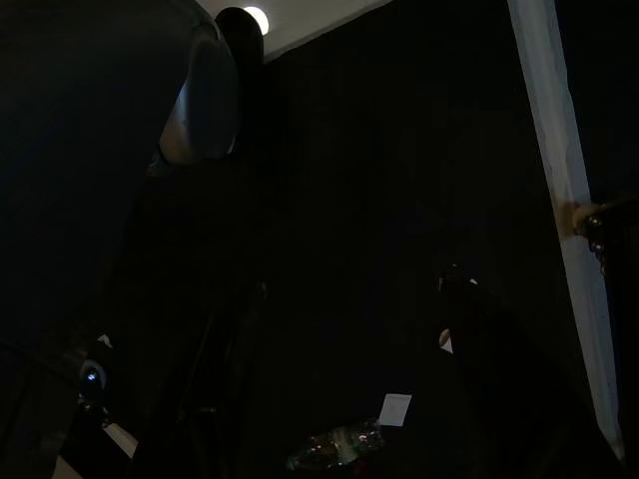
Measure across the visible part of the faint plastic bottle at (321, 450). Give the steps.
Actual size ≈ 18.0 cm
Edges: (288, 459), (382, 436)
Apparent size = √((382 - 288)² + (459 - 436)²) = 97 px
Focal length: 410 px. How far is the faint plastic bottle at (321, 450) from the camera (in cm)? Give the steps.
Distance = focal length × actual size / apparent size = 410 × 18.0 / 97 = 76.1 cm
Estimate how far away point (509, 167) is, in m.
0.600
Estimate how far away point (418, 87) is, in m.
0.549
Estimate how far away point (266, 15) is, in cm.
52.6
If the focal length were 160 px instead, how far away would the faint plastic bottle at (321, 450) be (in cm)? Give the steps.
Distance = focal length × actual size / apparent size = 160 × 18.0 / 97 = 29.7 cm
